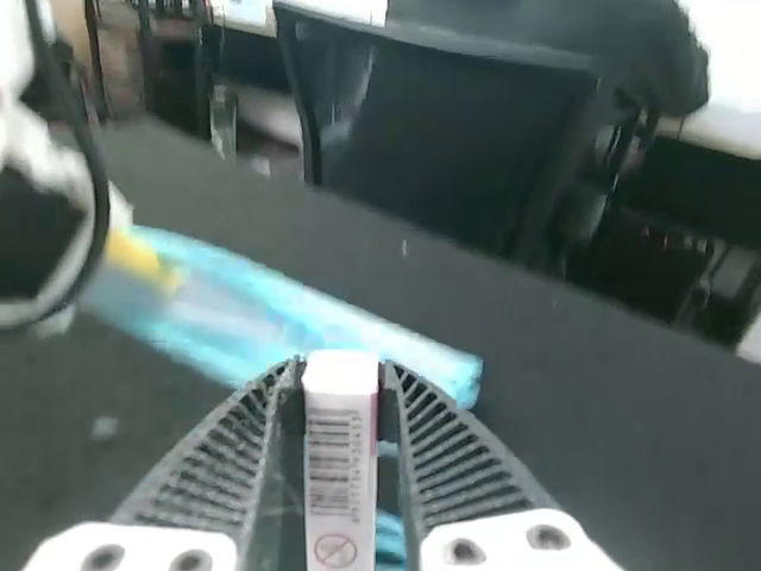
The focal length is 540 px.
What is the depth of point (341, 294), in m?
0.405
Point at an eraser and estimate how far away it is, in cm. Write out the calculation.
Position in the image: (338, 443)
Edges: (304, 460), (377, 460)
Span in pixels = 377 − 304 = 73 px
Real span ≈ 1.7 cm
Depth = focal length × real span / span in pixels = 540 × 1.7 / 73 = 12.6 cm
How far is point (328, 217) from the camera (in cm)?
51.0
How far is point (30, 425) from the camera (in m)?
0.278
